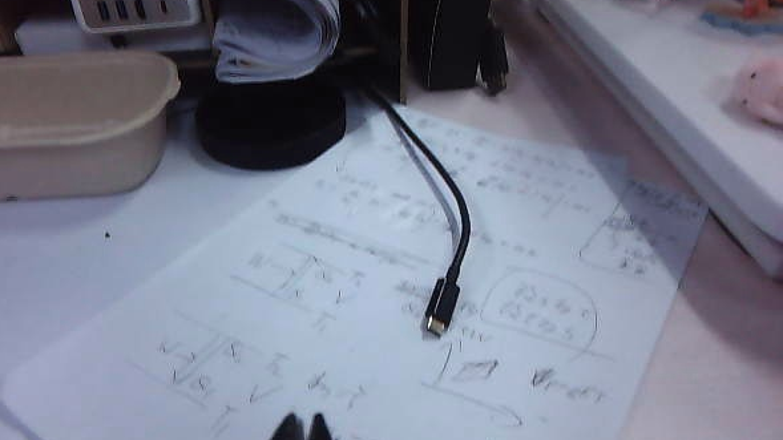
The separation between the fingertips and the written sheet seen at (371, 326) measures 7 inches.
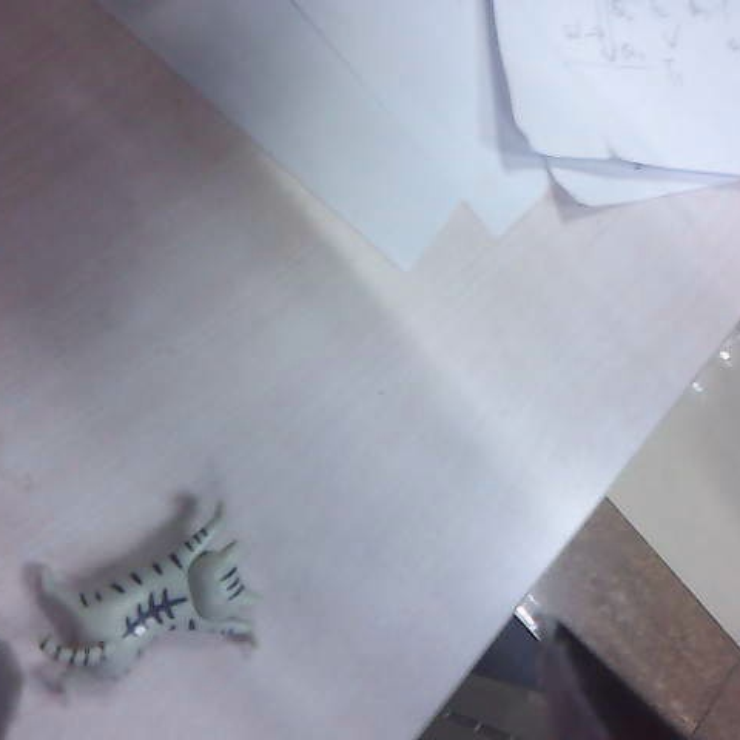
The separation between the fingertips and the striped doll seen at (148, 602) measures 4 inches.
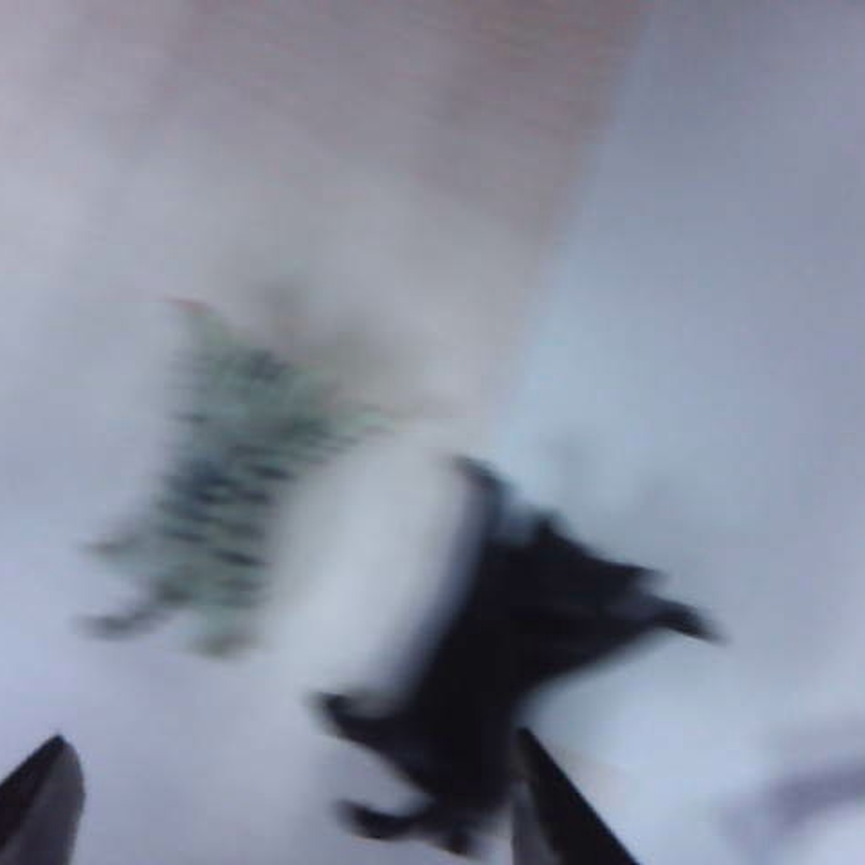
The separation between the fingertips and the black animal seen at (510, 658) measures 2 inches.
